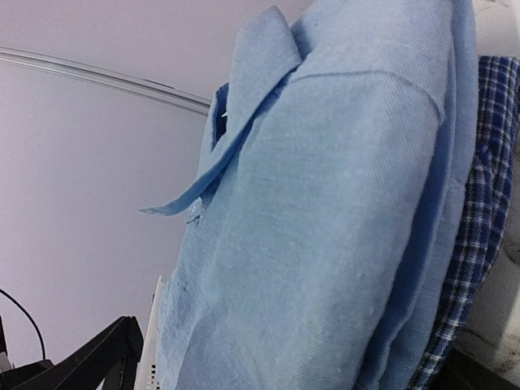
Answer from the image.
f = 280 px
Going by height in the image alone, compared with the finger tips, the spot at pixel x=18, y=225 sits higher.
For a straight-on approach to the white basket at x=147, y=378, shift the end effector 14.0 centimetres left and 26.3 centimetres down.
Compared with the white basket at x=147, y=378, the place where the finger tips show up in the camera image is higher.
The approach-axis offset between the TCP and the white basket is 9.9 centimetres.
